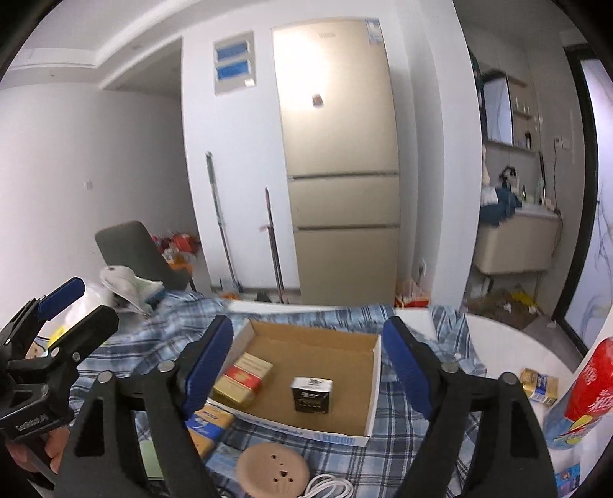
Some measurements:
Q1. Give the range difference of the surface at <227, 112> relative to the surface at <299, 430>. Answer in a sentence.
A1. The depth gap between the surface at <299, 430> and the farther surface at <227, 112> is 118.8 cm.

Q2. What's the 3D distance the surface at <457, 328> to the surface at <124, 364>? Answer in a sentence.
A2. The real-world distance between the surface at <457, 328> and the surface at <124, 364> is approximately 63.5 cm.

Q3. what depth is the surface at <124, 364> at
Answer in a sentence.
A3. The photo places the surface at <124, 364> at a depth of 31.6 cm.

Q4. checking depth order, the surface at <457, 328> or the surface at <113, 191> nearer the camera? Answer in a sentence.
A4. In the comparison between the surface at <457, 328> and the surface at <113, 191>, the closer to the camera is the surface at <457, 328>.

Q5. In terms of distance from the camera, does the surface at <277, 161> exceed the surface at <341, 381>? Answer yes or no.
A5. yes

